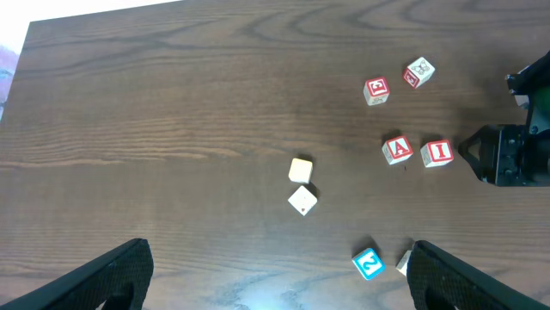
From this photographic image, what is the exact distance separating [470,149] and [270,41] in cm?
37.2

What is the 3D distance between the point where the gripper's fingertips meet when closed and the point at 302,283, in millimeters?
339

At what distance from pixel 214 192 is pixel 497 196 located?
0.419m

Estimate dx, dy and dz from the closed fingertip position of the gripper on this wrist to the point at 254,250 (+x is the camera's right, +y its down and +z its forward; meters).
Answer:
(-0.033, 0.109, 0.325)

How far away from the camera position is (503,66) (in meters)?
0.444

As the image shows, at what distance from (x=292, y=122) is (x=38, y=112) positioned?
51.8 centimetres

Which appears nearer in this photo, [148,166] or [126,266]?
[126,266]

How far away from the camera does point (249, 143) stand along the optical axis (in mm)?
471

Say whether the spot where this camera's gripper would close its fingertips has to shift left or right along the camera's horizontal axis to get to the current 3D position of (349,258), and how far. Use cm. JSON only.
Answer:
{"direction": "right", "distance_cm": 10.4}

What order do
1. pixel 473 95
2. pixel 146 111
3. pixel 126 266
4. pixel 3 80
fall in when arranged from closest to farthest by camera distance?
pixel 126 266
pixel 473 95
pixel 146 111
pixel 3 80

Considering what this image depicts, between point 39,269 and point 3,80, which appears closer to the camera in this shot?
point 39,269

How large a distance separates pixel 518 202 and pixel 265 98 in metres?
0.409

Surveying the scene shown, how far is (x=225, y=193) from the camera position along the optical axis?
45.2 centimetres

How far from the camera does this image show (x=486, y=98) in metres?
0.434

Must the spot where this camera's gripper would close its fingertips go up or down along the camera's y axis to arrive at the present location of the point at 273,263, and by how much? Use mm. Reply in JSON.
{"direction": "down", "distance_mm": 126}

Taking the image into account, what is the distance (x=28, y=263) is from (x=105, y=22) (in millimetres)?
493

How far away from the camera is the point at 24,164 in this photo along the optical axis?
527 mm

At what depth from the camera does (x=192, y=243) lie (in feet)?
1.435

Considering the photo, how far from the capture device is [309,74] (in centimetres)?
49.1

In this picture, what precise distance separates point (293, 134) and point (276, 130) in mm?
30

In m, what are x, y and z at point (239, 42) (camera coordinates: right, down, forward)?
(-0.072, -0.215, 0.533)

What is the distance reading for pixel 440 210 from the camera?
39.8 cm

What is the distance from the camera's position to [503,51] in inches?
17.78

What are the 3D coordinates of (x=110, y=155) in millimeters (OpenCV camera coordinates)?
(-303, 0, 505)

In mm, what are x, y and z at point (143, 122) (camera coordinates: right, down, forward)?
(-248, -60, 514)

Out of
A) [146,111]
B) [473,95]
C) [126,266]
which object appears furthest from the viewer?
[146,111]
